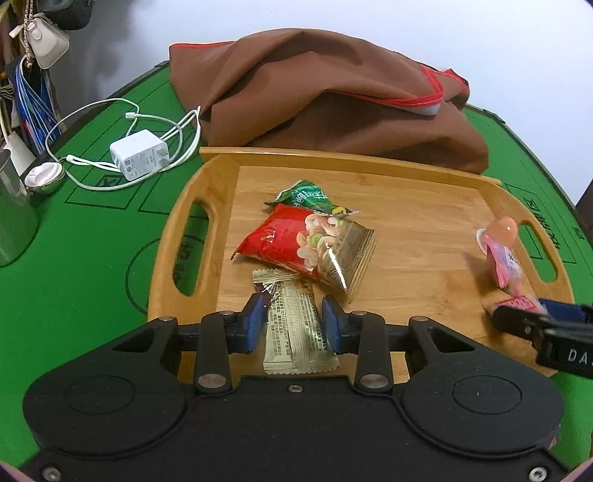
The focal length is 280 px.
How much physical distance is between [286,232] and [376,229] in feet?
0.313

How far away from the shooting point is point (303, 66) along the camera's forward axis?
0.242 meters

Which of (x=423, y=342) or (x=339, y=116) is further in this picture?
(x=339, y=116)

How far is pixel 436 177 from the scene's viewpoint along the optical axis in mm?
289

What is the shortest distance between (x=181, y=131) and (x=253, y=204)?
0.175 meters

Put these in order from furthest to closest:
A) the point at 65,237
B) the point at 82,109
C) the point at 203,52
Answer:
the point at 203,52, the point at 82,109, the point at 65,237

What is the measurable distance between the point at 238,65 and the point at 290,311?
248 millimetres

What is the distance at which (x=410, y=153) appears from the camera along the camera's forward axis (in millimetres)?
283

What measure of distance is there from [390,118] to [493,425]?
28.5cm

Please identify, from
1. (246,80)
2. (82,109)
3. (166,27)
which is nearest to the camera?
(246,80)

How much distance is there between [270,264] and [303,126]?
0.486ft

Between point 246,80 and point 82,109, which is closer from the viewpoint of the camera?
point 246,80

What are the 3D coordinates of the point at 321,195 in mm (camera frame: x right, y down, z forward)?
(20, -30, 212)

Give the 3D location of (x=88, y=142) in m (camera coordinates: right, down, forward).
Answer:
(-0.312, -0.137, 0.314)

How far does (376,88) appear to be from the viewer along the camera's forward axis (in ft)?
0.755

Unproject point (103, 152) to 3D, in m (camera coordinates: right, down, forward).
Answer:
(-0.259, -0.110, 0.297)

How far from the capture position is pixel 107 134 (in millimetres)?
331

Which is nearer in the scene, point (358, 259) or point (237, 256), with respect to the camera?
point (358, 259)

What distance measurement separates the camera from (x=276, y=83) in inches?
9.22

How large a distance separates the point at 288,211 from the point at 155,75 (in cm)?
60.2

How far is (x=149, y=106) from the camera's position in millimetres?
398

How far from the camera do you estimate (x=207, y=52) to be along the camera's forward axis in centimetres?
44.9

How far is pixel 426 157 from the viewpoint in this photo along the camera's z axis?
0.935 feet
